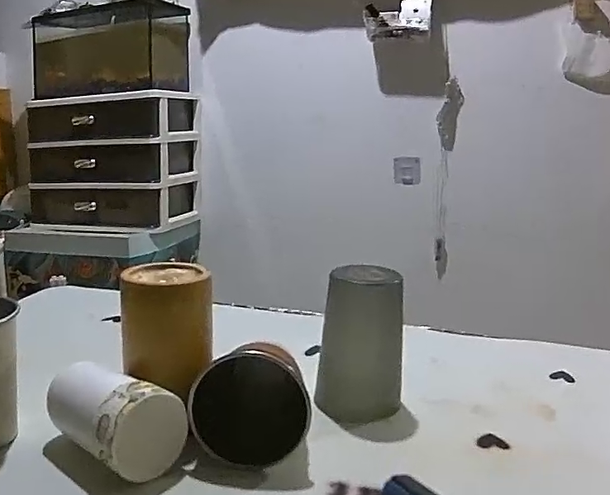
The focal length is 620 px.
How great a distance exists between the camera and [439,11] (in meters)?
1.189

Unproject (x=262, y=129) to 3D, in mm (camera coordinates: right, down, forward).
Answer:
(-89, -262, 1350)

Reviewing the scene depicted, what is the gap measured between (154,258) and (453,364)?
76.2 centimetres

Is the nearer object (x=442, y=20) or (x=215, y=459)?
(x=215, y=459)

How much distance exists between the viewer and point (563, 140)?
1174 millimetres

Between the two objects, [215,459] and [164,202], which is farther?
[164,202]

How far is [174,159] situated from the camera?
1268 millimetres

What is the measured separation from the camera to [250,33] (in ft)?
4.282

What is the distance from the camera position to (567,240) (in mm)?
1211

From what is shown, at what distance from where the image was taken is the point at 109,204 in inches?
48.17

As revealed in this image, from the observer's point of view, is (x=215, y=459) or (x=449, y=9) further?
(x=449, y=9)

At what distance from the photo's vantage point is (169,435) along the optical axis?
0.391m

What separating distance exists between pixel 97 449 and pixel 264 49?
1096mm

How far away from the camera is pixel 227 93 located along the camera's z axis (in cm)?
134.9

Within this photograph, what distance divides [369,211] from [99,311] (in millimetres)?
723

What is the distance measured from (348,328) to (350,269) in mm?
50

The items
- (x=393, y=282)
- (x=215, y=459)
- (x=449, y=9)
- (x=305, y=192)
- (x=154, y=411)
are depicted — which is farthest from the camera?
(x=305, y=192)

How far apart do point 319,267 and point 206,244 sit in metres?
0.273

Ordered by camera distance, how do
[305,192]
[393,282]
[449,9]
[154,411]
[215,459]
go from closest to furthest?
1. [154,411]
2. [215,459]
3. [393,282]
4. [449,9]
5. [305,192]

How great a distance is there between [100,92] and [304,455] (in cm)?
102.1

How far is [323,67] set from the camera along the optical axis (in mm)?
1281

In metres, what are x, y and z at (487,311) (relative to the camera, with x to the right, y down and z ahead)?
(0.396, 0.126, 1.285)

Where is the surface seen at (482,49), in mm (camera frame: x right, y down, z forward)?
(373, -406, 1184)
